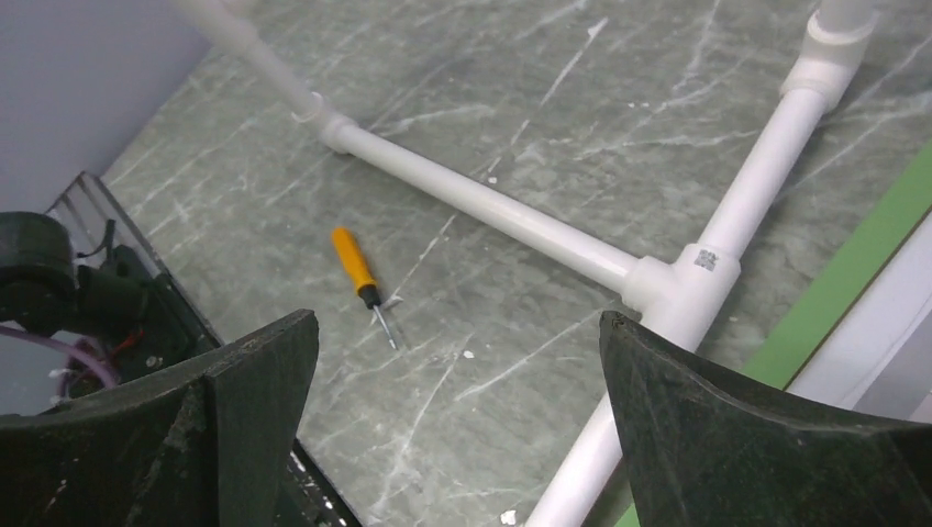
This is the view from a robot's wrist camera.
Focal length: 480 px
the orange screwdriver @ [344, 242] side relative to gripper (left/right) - Left
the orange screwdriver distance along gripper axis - 19 cm
